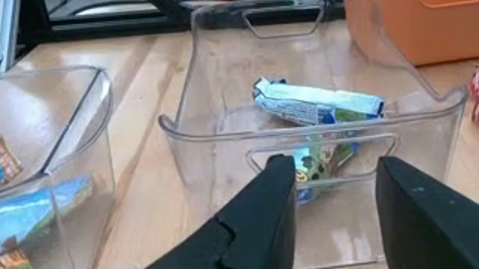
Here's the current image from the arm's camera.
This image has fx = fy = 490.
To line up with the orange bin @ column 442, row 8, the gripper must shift right.
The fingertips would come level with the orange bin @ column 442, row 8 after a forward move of 40 cm.
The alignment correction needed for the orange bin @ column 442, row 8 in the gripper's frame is 15 cm right and 4 cm down.
